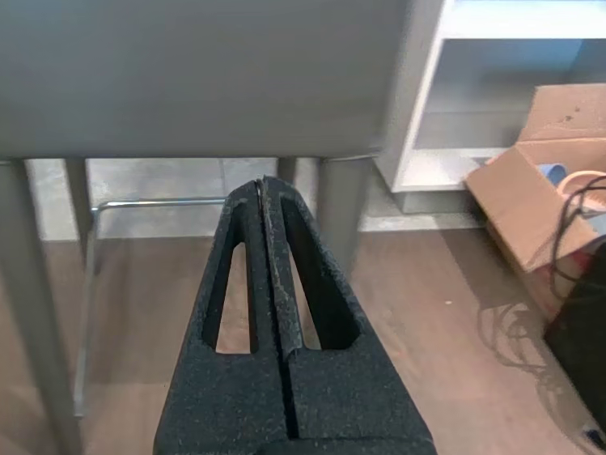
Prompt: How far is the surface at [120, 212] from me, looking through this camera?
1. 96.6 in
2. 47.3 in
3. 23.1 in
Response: 2

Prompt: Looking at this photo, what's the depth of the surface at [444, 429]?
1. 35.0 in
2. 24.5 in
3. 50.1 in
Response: 1

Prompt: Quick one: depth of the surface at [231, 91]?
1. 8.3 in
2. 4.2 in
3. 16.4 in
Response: 3

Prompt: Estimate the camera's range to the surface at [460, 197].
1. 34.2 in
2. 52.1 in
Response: 2

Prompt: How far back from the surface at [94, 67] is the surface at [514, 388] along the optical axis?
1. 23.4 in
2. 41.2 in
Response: 1

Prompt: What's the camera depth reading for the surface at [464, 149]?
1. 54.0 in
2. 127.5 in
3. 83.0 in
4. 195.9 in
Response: 1

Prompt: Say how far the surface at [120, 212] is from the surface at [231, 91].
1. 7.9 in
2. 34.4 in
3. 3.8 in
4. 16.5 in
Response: 2

